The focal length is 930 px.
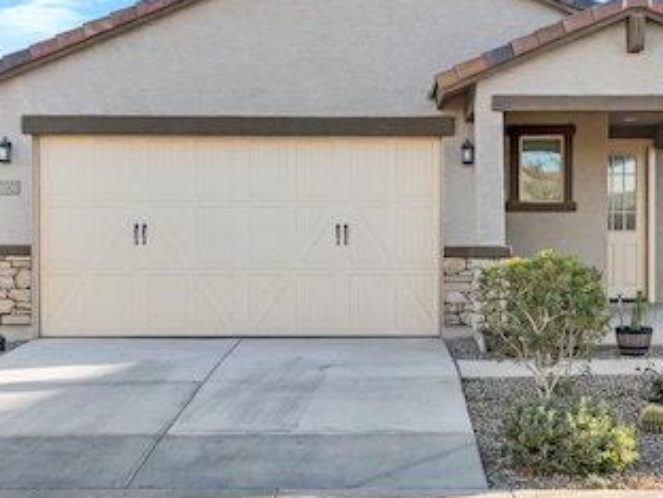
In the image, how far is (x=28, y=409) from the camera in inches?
326

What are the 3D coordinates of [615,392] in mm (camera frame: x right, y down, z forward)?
(2651, 1340, 8564)

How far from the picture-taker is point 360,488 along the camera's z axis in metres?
6.09

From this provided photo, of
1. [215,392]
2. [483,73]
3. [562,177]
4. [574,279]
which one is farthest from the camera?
[562,177]

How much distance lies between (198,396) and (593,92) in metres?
5.54

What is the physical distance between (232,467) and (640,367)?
4.85 m

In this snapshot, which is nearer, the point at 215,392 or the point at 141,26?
the point at 215,392

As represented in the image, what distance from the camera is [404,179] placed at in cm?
1190

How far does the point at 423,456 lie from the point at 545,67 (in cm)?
553

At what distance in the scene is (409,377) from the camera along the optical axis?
30.2 ft

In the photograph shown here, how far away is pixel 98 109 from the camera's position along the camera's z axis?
12200 mm

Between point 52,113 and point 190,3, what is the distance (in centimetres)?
226

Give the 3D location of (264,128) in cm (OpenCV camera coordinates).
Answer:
(-84, -152, 1190)

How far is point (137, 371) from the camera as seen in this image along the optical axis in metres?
9.75

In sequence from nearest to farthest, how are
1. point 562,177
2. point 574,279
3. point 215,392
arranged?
point 574,279, point 215,392, point 562,177

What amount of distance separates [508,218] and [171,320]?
5.29 metres

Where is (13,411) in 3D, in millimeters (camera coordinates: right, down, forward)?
(-2706, 1389, 8198)

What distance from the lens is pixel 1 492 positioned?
245 inches

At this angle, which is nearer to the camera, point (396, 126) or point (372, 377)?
point (372, 377)

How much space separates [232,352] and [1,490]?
183 inches

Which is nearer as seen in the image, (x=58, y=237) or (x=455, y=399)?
(x=455, y=399)

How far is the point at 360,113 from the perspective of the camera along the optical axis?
12032mm

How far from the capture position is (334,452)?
6.83m
